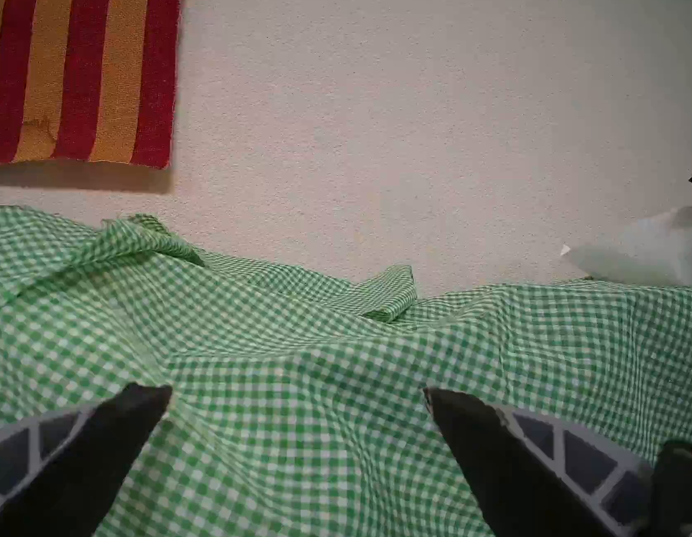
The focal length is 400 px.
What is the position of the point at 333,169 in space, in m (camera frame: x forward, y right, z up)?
(0.524, -0.014, 0.129)

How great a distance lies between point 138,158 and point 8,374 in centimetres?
38.8

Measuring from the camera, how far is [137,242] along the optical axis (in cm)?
20.7

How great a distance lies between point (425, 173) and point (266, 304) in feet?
1.275

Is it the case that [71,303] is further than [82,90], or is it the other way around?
[82,90]

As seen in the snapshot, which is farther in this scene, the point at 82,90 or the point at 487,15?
the point at 487,15

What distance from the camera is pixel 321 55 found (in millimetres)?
508

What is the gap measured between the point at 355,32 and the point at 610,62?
0.432m

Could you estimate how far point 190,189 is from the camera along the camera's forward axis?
482 millimetres

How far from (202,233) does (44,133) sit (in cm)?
23.1

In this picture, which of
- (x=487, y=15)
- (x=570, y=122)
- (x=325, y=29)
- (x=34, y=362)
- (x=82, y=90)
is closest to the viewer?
(x=34, y=362)

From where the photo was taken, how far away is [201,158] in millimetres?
482

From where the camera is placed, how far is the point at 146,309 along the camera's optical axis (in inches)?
7.68

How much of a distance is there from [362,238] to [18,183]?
446mm

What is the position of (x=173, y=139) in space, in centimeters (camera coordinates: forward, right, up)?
(47.2, -20.9, 16.2)

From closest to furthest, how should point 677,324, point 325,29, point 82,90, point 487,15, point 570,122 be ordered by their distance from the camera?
1. point 677,324
2. point 82,90
3. point 325,29
4. point 487,15
5. point 570,122

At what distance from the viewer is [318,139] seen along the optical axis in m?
0.516

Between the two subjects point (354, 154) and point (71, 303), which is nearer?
point (71, 303)

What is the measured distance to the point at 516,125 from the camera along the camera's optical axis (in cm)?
58.4

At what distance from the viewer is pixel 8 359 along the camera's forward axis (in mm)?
123

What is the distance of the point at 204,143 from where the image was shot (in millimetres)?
482

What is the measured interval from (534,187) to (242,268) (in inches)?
17.90

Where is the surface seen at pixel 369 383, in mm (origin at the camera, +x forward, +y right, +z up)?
(167, 11, -48)
